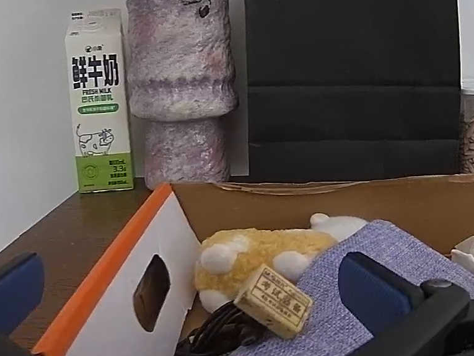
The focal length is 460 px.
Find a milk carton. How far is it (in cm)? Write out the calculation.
Position in the image: (94, 41)
Edges: (91, 11), (106, 190)
Span in pixels = sqrt((106 - 91)**2 + (190 - 11)**2) = 180 px
Physical span ~ 23.3 cm
Depth = focal length * physical span / span in pixels = 460 * 23.3 / 180 = 59.5 cm
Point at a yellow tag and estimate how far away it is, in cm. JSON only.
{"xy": [266, 296], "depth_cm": 19.4}
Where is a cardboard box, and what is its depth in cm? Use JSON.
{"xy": [121, 324], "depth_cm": 20.6}
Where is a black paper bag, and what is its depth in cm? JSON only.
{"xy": [352, 5], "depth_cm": 48.7}
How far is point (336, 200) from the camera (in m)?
0.338
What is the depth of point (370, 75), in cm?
49.3
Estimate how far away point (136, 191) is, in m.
0.588
